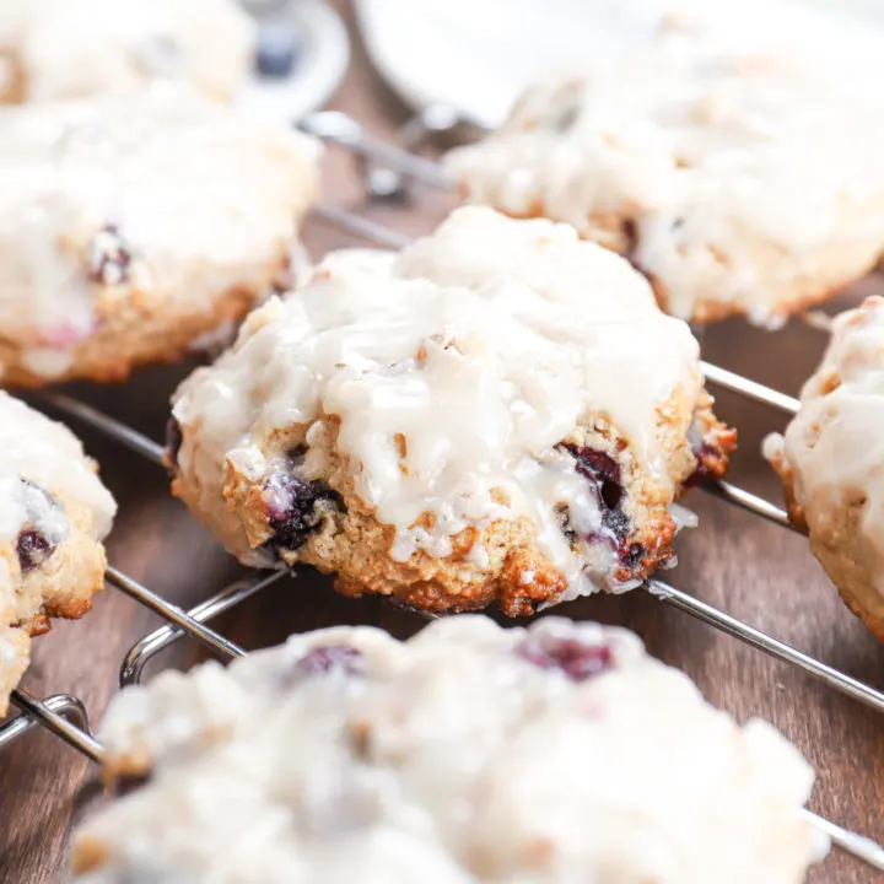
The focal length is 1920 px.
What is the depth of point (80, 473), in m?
0.258
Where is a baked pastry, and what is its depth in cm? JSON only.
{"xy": [454, 424], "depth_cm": 24.3}
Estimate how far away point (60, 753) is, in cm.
25.4
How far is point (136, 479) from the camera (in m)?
0.295
